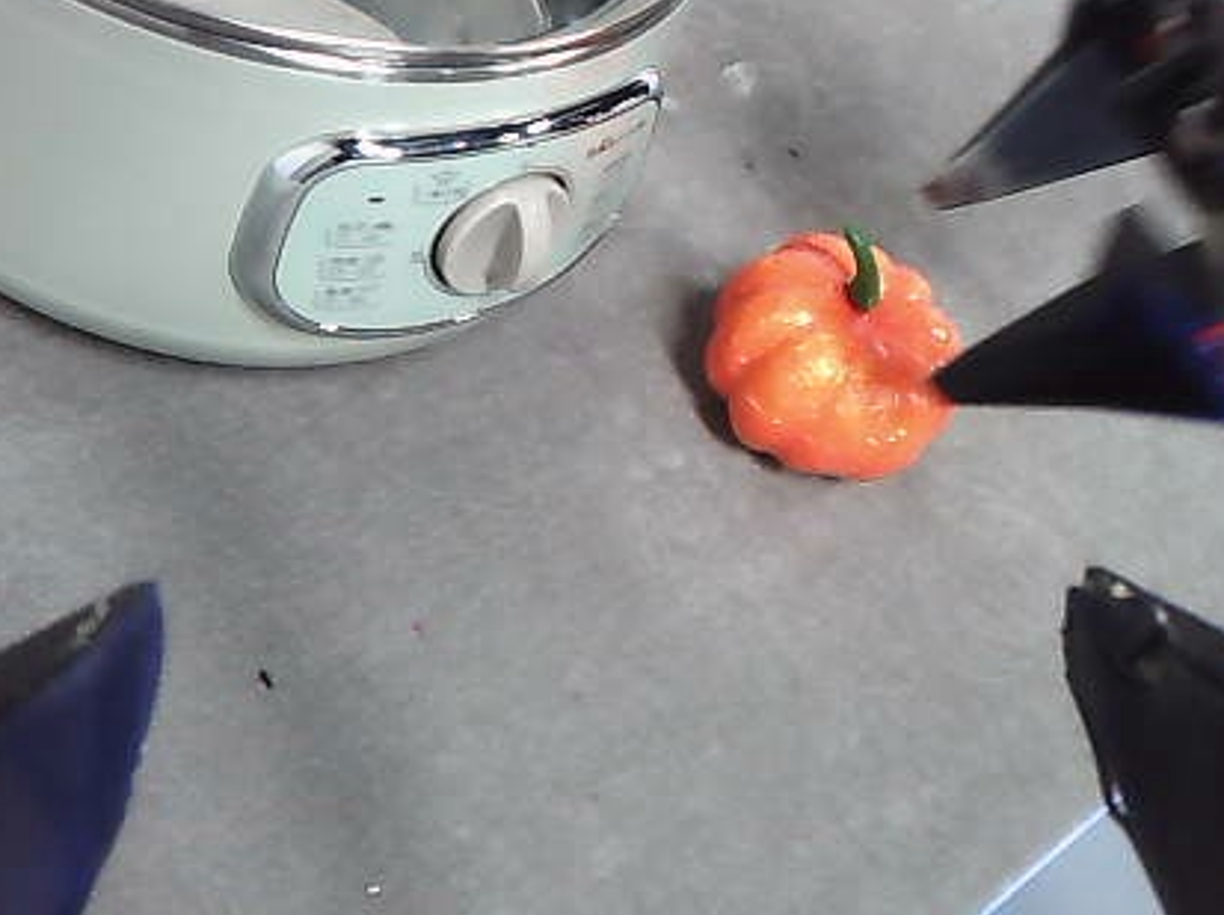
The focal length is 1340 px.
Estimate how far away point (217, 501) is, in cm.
37.9
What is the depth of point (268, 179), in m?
0.32
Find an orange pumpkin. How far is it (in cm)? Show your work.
Location: (831, 339)
Edges: (773, 253), (897, 469)
Size in pixels = sqrt((897 - 773)^2 + (469 - 253)^2) = 249 px
Physical size: about 8.1 cm
Distance = focal length * physical size / size in pixels = 1340 * 8.1 / 249 = 43.6 cm
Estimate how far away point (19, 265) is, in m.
0.36
